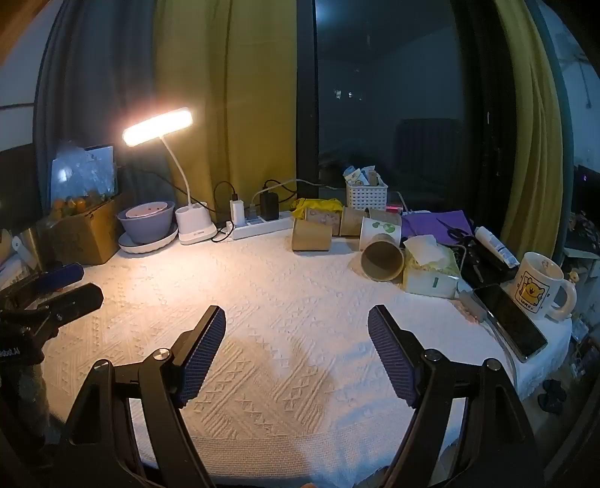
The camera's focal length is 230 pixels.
**Question:** Determine whether the purple bowl at (148, 222) is positioned at a distance of less than 0.6 m from the camera. Yes or no?
**Answer:** Yes

**Question:** I'm trying to tell which is farther from the camera, the lit desk lamp at (159, 126) or pixel (395, 417).
**Answer:** lit desk lamp at (159, 126)

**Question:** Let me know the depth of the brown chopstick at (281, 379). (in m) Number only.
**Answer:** Not in frame

**Question:** At which pixel can you see the tissue pack, and how far away, in m?
**Answer:** (431, 270), 0.305 m

